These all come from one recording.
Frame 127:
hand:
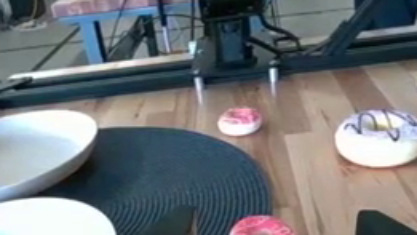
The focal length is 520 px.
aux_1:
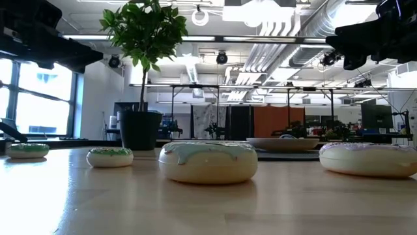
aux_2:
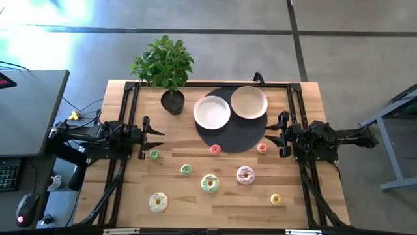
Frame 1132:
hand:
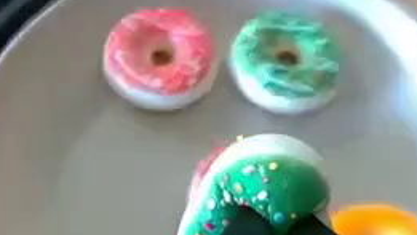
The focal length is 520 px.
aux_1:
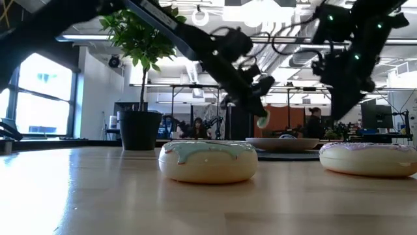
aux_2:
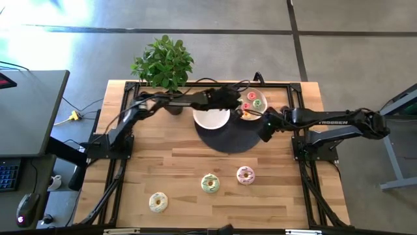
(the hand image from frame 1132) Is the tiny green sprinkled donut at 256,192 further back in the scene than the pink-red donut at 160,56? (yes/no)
no

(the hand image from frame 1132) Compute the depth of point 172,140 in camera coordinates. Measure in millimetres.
About 220 mm from the camera.

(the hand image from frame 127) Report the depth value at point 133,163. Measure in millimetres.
About 540 mm.

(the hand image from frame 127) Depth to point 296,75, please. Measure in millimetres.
Somewhere near 729 mm.

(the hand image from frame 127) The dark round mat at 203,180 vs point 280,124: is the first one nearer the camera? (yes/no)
yes

